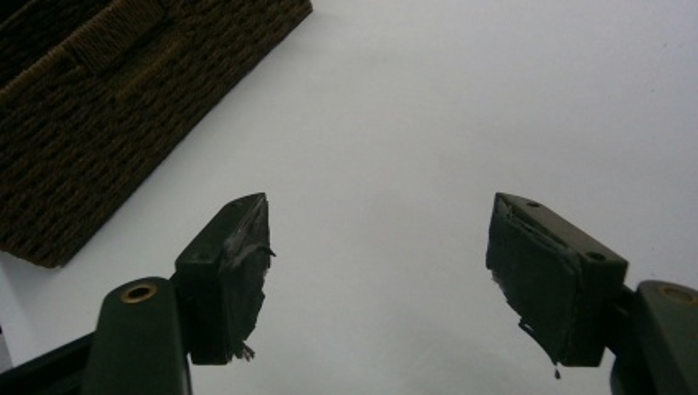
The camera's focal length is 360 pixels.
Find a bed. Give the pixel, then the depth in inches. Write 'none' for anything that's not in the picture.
none
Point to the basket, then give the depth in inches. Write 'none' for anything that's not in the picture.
(x=99, y=99), 11 in
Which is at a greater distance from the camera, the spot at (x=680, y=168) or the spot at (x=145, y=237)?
The spot at (x=145, y=237)
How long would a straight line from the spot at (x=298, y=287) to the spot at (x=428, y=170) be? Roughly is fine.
4 in
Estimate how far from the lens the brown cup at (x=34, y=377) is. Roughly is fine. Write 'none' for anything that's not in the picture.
none
